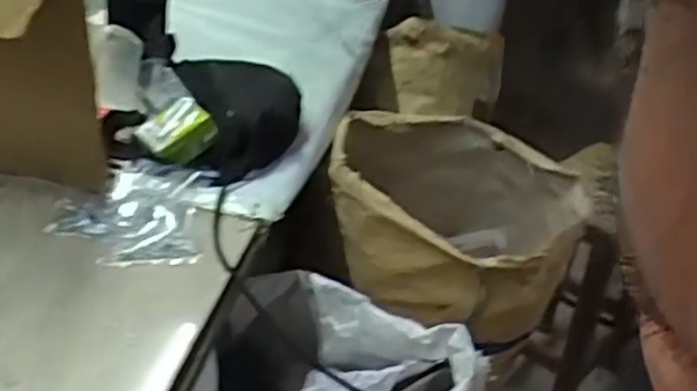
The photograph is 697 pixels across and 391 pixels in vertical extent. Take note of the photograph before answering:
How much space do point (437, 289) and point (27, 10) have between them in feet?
1.937

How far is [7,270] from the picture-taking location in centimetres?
65.1

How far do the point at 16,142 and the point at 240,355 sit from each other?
0.356 metres

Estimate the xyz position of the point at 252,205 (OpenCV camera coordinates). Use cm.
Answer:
(-10.2, 1.1, 78.1)

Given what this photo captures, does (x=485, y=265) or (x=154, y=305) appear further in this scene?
(x=485, y=265)

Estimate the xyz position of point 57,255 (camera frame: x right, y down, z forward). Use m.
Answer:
(-0.270, 0.055, 0.678)

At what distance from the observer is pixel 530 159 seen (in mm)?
1168

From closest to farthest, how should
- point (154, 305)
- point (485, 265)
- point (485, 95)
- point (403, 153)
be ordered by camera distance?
point (154, 305) → point (485, 265) → point (403, 153) → point (485, 95)

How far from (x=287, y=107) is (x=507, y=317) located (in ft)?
1.350

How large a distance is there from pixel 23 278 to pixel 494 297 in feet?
1.893

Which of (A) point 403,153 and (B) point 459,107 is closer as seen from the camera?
(A) point 403,153

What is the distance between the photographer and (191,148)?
2.718 feet

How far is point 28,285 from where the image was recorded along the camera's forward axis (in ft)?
2.070

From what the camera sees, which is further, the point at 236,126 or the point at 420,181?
the point at 420,181

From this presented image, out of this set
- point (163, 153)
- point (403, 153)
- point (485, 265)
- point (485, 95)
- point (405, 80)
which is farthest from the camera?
point (485, 95)

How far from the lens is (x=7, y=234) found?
2.297 feet

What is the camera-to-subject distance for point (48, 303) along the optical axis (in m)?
0.609

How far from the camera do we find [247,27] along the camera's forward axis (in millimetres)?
1504

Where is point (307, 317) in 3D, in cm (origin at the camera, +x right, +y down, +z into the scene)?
(-4.9, 14.6, 87.5)

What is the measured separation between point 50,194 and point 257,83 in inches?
12.15

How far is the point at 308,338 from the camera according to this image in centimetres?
88.0

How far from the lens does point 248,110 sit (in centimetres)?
90.0

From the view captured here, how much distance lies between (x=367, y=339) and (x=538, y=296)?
299mm
